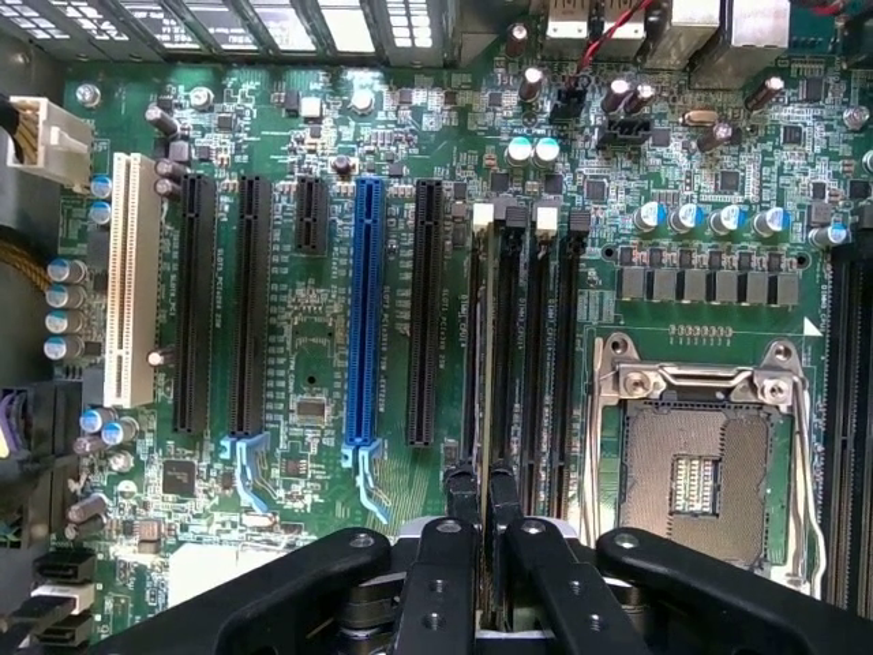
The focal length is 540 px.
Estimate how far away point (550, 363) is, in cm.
18.6
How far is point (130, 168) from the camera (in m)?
0.178
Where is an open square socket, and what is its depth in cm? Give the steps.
Location: (693, 471)
Edges: (583, 456), (810, 463)
Apparent size = √((810 − 583)² + (463 − 456)²) = 227 px
Real size ≈ 7.5 cm
Depth = focal length × real size / apparent size = 540 × 7.5 / 227 = 17.8 cm
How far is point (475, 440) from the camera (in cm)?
18.7
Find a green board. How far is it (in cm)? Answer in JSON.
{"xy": [328, 137], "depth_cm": 19.0}
